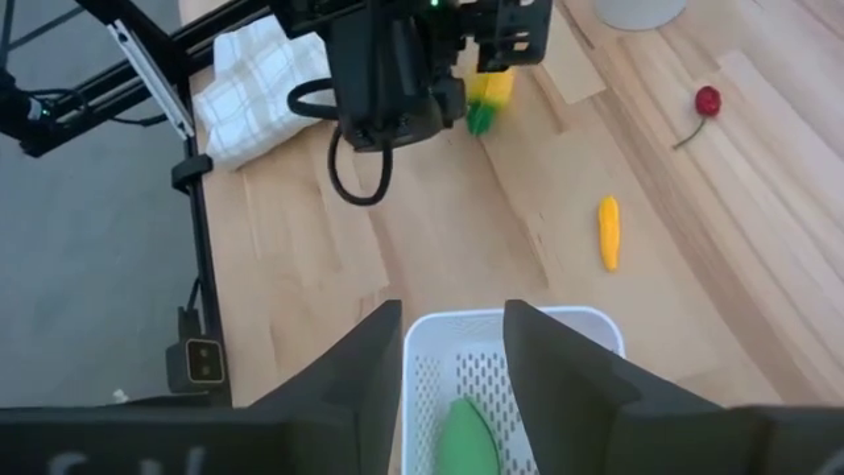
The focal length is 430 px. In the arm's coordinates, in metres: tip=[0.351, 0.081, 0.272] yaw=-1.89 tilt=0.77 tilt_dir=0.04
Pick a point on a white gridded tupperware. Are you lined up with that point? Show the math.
White gridded tupperware: pixel (455, 364)
Going straight down, the gripper lands at: (538, 374)
Offset right in the picture ≈ -0.071 m
Offset up in the picture ≈ 0.009 m
Picture right, in the arm's axes = (cos(yaw), sin(yaw)) = (cos(-1.89), sin(-1.89)) = (-0.314, -0.949)
Picture up, in the arm's axes = (-sin(yaw), cos(yaw)) = (0.949, -0.314)
Move = offset right × picture right + offset up × picture up = -0.071 × (-0.314, -0.949) + 0.009 × (0.949, -0.314) = (0.031, 0.065) m
New position = tip + move = (0.351, 0.081) + (0.031, 0.065) = (0.382, 0.146) m
Distance to move = √(0.031² + 0.065²) = 0.072 m
Lined up (within 0.02 m)? 0.072 ≥ 0.02, so no
